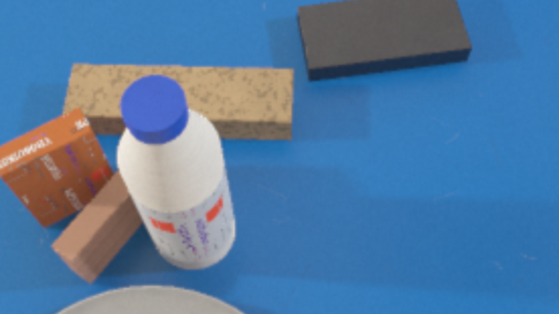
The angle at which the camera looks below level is 63°.
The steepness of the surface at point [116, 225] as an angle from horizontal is 89°.
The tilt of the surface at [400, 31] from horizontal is 0°.
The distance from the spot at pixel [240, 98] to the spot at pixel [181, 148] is 14.8cm.
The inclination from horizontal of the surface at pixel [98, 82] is 0°.
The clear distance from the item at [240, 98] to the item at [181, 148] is 4.1cm.
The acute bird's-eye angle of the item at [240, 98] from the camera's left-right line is 2°.
